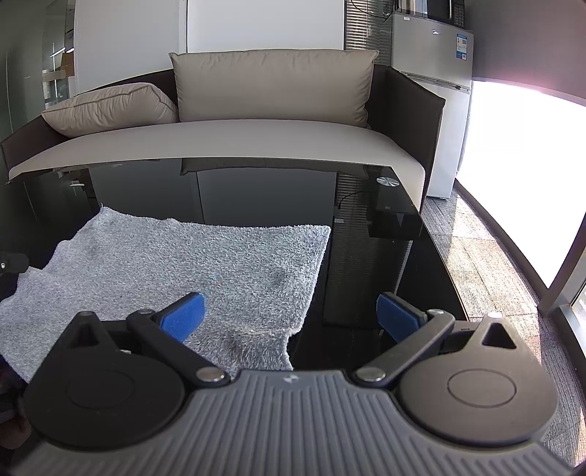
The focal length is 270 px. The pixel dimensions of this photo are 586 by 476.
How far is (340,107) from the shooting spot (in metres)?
1.097

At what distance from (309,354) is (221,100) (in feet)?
4.011

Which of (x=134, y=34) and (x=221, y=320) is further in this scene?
(x=134, y=34)

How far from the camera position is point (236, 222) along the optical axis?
0.311m

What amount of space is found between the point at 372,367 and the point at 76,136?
1.811 metres

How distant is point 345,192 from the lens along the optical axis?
15.24 inches

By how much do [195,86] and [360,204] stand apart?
1.138 m

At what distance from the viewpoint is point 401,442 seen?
3.6 cm

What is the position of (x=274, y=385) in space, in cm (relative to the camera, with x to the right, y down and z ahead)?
(-0.4, 3.4, 5.3)

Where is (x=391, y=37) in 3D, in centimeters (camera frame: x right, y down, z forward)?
(51.5, -100.0, 106.4)

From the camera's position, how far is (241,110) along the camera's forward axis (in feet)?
3.735

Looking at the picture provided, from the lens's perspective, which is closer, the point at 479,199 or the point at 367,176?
the point at 367,176

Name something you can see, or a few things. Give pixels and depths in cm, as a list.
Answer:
- silver fridge [432,73]: 110.9 cm
- towel [190,267]: 23.4 cm

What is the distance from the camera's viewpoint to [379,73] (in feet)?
3.523

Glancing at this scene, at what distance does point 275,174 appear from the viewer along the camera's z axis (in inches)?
17.12

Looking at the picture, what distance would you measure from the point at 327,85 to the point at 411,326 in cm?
117.4

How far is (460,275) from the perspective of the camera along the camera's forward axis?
0.932 m

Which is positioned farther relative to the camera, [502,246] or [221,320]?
[502,246]
